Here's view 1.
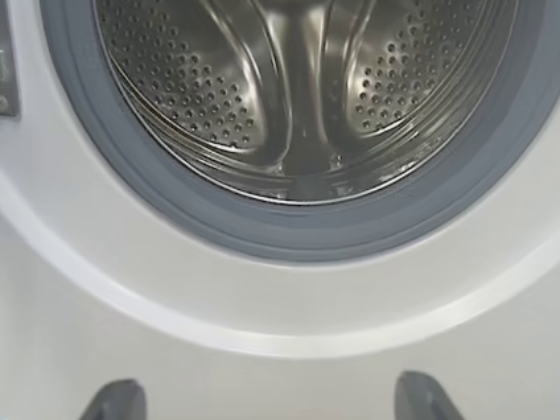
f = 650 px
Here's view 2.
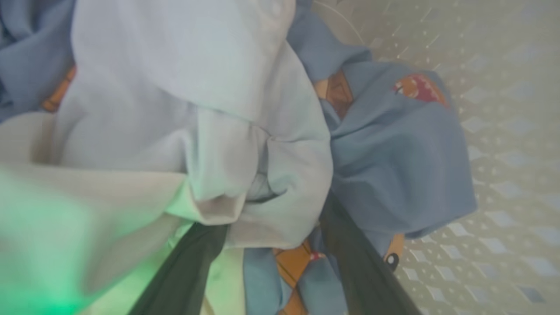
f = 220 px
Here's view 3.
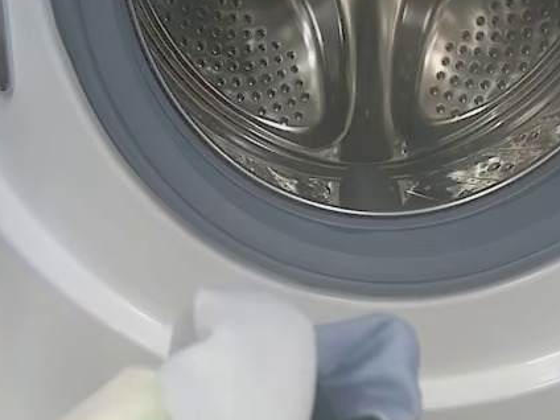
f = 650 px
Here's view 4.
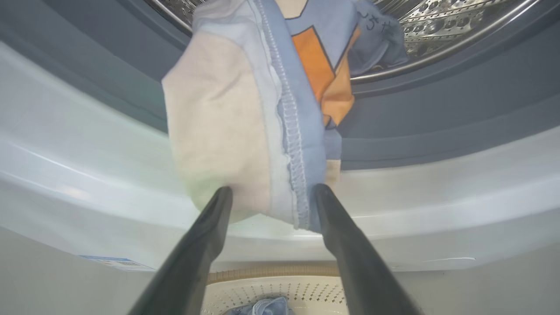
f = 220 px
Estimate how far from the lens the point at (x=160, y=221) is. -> Seen from the camera, the point at (x=160, y=221) lies at a depth of 6.4 inches.
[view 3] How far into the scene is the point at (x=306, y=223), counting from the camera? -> In camera coordinates, the point at (x=306, y=223) has a depth of 14.6 inches.
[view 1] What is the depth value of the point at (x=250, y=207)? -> Looking through the camera, the point at (x=250, y=207) is about 18.1 inches away.
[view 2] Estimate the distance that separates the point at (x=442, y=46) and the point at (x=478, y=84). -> The segment joining the point at (x=442, y=46) and the point at (x=478, y=84) has a length of 1.5 inches.
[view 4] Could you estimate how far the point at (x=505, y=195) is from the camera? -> The range from the camera to the point at (x=505, y=195) is 5.8 inches.
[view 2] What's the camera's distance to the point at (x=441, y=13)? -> The estimated depth of the point at (x=441, y=13) from the camera is 5.3 inches.
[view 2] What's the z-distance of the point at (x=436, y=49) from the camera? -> The point at (x=436, y=49) is at a depth of 5.6 inches.
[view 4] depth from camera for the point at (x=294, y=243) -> The point at (x=294, y=243) lies at roughly 7.8 inches from the camera.
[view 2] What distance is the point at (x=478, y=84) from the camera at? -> The point at (x=478, y=84) sits 5.7 inches from the camera.
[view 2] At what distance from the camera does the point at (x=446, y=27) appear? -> The depth of the point at (x=446, y=27) is 5.4 inches.
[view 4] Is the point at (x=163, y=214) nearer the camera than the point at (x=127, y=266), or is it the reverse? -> In the depth comparison of the point at (x=163, y=214) and the point at (x=127, y=266), the closer one is the point at (x=163, y=214).
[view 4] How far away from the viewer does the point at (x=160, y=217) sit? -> The distance between the lens and the point at (x=160, y=217) is 6.4 inches.
